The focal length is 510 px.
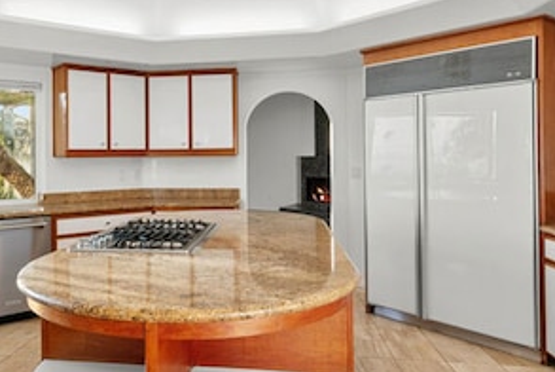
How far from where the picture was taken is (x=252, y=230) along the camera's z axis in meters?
2.78

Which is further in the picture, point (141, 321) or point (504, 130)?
point (504, 130)

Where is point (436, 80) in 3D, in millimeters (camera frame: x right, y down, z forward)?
(1077, -757, 3857)

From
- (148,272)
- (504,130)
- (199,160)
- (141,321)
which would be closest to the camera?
(141,321)

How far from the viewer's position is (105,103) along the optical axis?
4.39 metres

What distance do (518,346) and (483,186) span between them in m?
1.02

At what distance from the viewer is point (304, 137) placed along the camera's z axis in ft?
22.5

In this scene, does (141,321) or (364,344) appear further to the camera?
(364,344)

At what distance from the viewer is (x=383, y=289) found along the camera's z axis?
433 cm

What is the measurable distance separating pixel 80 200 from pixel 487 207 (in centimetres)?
330

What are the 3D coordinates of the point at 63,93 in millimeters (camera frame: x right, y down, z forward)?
(-1865, -798, 4146)

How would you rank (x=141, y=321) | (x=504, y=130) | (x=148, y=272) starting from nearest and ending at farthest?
(x=141, y=321), (x=148, y=272), (x=504, y=130)

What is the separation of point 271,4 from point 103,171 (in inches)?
87.2

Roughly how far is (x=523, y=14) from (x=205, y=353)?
2776 mm

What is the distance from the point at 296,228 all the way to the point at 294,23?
2.10m

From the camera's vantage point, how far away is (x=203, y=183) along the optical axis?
5115mm

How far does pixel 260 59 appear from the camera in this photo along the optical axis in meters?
4.38

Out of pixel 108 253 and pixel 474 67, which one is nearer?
pixel 108 253

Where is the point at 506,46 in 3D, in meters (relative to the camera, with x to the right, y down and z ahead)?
(1.42, -0.91, 3.57)

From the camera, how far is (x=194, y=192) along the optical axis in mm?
5104

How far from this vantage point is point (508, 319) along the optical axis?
145 inches

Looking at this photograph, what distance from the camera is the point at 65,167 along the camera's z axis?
4493 millimetres

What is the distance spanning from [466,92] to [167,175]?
2.80 m
